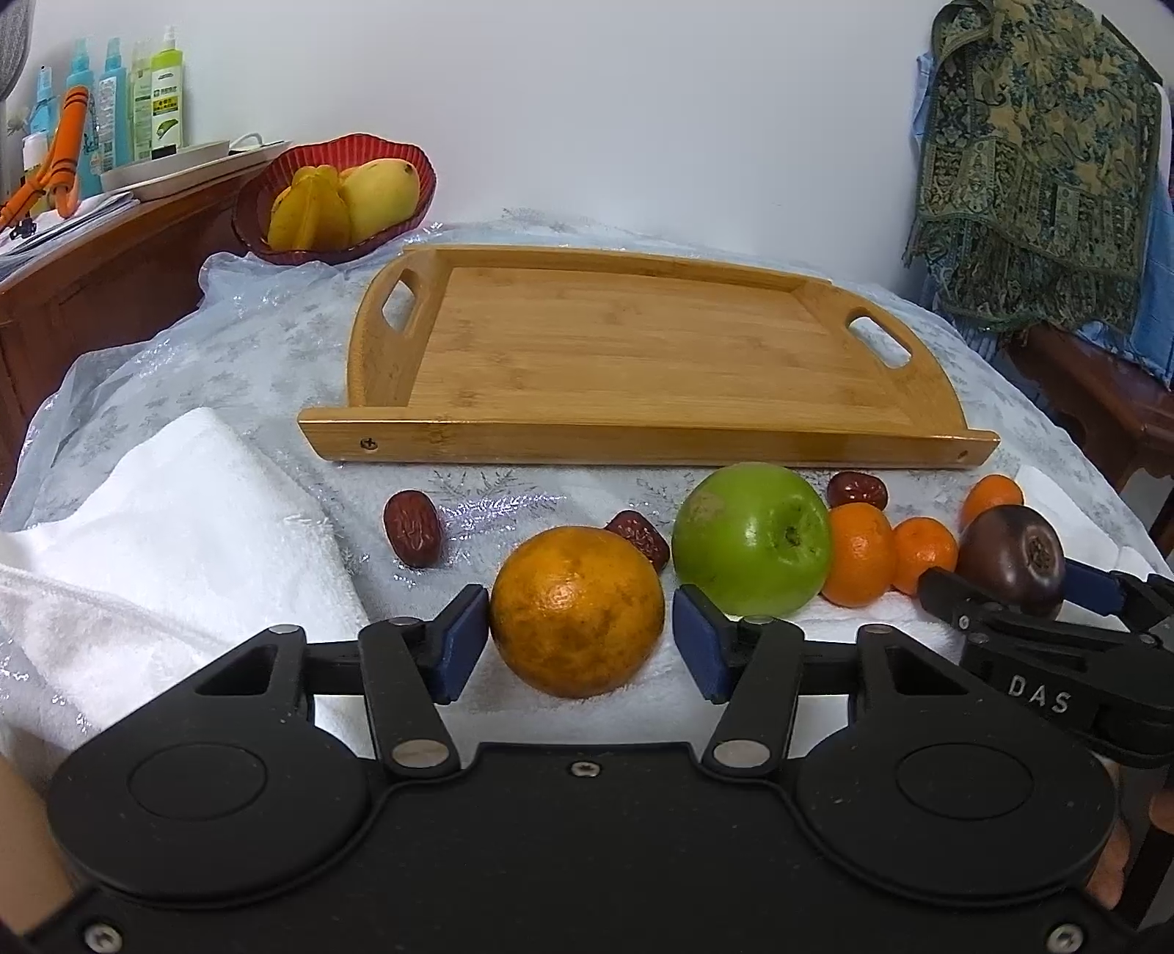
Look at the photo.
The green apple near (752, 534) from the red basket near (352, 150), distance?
61.5 centimeters

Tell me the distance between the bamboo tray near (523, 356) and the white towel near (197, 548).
20.1 centimeters

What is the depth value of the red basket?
52.2 centimeters

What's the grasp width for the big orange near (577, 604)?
5.0 centimeters

